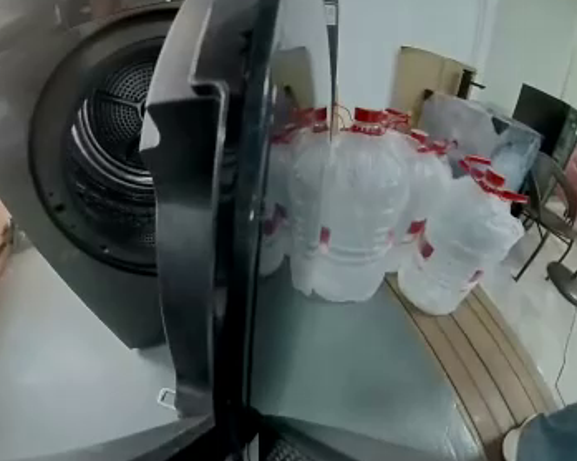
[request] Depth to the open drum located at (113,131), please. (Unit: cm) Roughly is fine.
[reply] 38
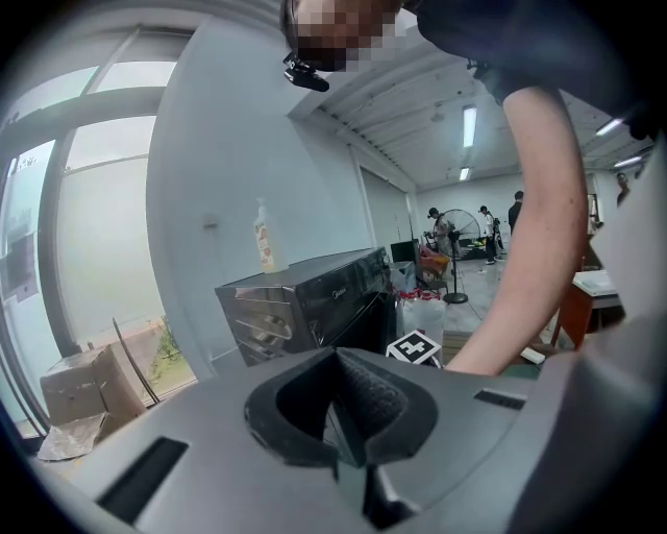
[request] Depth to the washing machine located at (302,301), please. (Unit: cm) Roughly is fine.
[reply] 29
